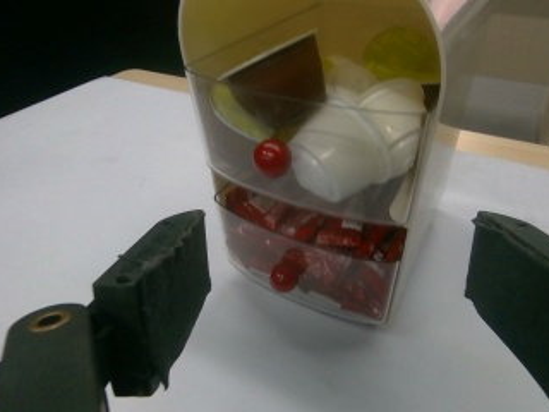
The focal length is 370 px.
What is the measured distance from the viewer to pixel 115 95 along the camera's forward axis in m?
0.58

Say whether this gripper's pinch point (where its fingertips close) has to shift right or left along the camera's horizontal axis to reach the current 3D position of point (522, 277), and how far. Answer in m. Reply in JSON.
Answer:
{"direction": "right", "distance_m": 0.034}

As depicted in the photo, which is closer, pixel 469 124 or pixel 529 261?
pixel 529 261

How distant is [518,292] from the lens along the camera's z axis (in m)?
0.07

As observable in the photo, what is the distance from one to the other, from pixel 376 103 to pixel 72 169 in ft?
1.22

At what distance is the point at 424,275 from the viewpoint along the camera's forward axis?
0.28m

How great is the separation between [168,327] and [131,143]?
429 mm

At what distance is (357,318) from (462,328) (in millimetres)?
77

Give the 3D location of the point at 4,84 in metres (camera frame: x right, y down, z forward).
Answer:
(-0.600, -0.270, 0.873)

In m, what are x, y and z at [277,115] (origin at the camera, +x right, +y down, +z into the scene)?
(0.002, -0.042, 0.172)

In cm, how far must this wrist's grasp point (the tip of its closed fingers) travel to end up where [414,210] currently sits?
7.4

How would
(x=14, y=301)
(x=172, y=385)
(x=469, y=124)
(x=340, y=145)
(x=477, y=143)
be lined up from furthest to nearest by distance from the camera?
(x=469, y=124) > (x=477, y=143) > (x=14, y=301) > (x=172, y=385) > (x=340, y=145)

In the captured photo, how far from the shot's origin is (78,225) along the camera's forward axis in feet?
1.16

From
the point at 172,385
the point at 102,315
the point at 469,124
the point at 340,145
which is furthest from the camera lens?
the point at 469,124

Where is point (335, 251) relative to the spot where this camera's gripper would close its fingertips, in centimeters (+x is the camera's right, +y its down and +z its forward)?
(1.7, 1.7, 9.5)

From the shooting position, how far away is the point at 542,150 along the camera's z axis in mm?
428

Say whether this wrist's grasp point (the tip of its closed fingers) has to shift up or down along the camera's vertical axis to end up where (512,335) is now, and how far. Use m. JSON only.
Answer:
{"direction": "down", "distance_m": 0.020}

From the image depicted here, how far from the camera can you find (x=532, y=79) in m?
1.35

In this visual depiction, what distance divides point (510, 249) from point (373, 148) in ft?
0.32

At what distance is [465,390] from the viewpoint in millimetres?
212

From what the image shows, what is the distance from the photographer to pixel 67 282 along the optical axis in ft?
0.99

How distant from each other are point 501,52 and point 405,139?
1.53m

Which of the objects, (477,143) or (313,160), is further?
(477,143)

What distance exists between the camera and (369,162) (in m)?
0.17

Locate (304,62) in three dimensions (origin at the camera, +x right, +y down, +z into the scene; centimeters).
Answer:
(1.4, -6.4, 16.5)

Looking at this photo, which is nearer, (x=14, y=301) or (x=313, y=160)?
(x=313, y=160)
